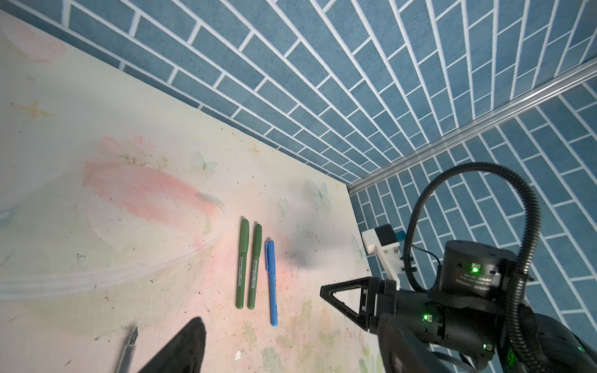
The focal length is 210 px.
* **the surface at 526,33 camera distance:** 16 inches
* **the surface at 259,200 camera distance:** 17 inches
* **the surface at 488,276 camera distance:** 8 inches
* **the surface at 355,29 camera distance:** 13 inches
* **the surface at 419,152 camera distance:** 28 inches
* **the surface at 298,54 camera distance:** 14 inches
